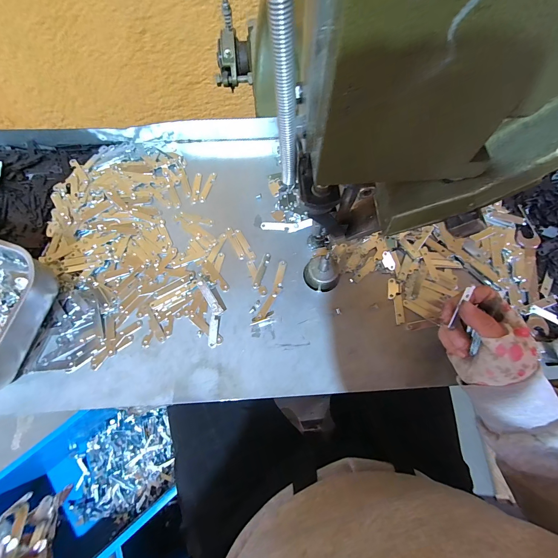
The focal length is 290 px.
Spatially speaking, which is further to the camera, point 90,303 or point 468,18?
point 90,303

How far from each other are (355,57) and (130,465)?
100.2 cm

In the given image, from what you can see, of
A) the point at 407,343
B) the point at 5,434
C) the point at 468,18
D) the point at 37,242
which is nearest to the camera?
the point at 468,18

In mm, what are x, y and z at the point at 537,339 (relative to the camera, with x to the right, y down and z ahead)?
(314, 73, 348)

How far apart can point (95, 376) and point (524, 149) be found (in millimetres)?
441

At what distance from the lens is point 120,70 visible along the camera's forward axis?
1073 mm

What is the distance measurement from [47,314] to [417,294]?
0.47m

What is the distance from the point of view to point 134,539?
824 millimetres

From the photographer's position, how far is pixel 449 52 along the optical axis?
0.325 ft

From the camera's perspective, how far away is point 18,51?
0.95 metres

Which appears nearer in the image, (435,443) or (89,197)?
(89,197)

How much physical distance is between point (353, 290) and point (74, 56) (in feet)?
4.26

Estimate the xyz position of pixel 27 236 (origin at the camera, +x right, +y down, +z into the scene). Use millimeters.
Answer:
(-347, -58, 395)

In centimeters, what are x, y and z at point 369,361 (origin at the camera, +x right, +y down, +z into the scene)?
(11.0, 10.1, 34.9)

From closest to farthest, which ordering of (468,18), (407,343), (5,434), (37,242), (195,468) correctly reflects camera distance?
(468,18) < (407,343) < (37,242) < (195,468) < (5,434)

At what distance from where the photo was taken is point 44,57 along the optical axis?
0.98 meters

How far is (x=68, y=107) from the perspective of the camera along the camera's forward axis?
115.1cm

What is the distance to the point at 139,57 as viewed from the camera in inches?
40.98

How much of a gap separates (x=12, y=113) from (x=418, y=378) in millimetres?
1663

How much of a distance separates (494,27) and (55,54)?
1.40m

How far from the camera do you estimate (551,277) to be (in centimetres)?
37.6

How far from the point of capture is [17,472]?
2.480ft
